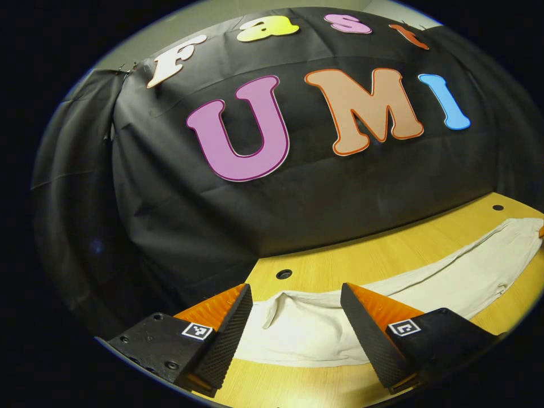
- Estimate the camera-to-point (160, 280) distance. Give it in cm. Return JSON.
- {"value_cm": 58.9}
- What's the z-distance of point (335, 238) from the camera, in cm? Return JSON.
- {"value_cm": 55.6}
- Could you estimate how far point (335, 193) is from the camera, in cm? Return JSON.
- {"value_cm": 49.4}
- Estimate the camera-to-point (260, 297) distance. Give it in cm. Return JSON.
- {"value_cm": 43.2}
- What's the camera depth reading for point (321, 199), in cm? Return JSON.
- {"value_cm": 50.8}
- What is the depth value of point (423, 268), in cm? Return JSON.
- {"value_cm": 28.3}
